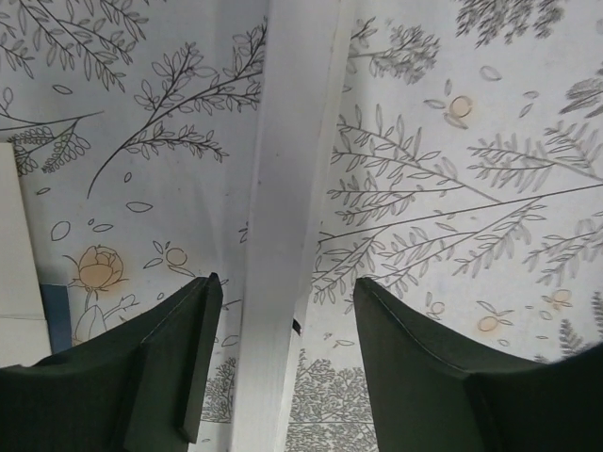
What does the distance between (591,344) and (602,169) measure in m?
0.09

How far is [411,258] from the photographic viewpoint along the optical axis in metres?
0.16

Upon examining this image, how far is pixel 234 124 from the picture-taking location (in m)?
0.14

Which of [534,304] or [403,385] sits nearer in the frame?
[403,385]

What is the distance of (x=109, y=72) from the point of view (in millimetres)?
128

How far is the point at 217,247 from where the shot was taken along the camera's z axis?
0.505 feet

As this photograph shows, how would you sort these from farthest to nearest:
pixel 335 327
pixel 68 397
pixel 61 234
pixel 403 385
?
pixel 335 327
pixel 61 234
pixel 403 385
pixel 68 397

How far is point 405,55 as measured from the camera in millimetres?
136

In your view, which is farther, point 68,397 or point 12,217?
point 12,217

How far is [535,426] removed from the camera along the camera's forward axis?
4.6 cm

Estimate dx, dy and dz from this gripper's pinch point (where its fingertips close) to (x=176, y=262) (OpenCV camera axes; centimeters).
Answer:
(-4.2, -0.6, 0.5)

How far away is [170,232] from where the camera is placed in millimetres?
150

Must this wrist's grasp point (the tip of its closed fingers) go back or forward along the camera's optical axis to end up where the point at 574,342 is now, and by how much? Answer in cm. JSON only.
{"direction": "forward", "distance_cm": 4.1}

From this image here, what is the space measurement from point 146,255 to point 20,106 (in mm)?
64

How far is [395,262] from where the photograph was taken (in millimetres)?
164

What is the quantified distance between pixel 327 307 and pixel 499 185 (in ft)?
0.27

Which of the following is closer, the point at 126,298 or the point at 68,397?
the point at 68,397

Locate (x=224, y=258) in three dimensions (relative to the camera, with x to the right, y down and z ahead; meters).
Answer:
(-0.030, 0.013, 0.156)

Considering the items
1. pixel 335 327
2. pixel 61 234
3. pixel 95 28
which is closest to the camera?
pixel 95 28

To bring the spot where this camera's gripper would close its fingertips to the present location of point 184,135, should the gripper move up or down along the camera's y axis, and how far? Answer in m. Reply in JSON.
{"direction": "up", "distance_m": 0.051}

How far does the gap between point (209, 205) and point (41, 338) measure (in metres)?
0.09

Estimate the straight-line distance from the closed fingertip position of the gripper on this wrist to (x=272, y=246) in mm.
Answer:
14

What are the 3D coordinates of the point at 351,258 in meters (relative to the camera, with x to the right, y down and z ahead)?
(0.020, 0.013, 0.162)

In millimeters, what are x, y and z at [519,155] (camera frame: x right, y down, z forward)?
(82, -26, 153)

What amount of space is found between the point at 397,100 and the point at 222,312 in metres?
0.10

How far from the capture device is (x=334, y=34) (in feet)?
0.42

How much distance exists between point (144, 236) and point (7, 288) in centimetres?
5.7
